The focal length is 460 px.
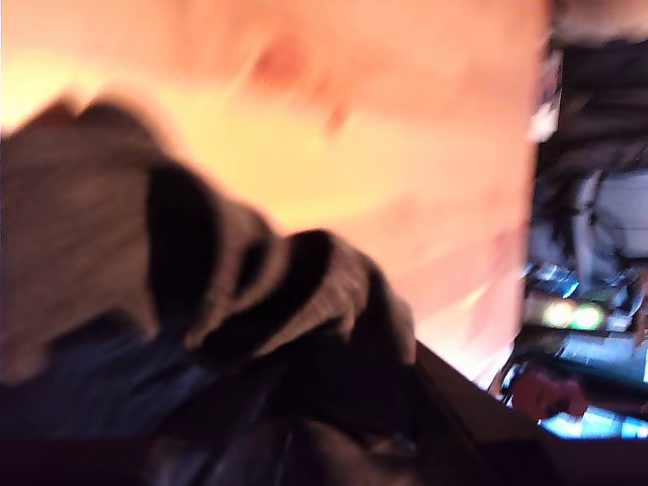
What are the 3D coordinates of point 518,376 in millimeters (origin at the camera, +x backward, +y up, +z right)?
(-3051, -823, 1215)

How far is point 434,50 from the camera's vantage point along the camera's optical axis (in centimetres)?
30.7

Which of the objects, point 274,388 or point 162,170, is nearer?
point 274,388

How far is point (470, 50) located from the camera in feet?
1.151

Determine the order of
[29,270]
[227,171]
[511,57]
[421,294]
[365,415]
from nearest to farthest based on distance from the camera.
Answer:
1. [365,415]
2. [29,270]
3. [227,171]
4. [421,294]
5. [511,57]

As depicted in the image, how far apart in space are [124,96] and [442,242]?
0.849 ft

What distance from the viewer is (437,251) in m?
0.347

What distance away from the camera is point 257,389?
0.318ft

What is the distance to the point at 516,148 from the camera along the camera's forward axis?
0.464 metres

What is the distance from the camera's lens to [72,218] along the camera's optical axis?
0.127 meters

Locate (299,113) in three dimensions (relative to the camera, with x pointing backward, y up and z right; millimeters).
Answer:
(-213, 65, -17)

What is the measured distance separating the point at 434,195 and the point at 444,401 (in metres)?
0.258

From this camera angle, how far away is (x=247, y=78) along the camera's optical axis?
18.7cm

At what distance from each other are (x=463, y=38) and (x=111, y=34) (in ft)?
0.889

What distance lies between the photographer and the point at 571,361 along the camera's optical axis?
283.2 cm

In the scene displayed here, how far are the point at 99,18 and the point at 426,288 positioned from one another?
0.263m
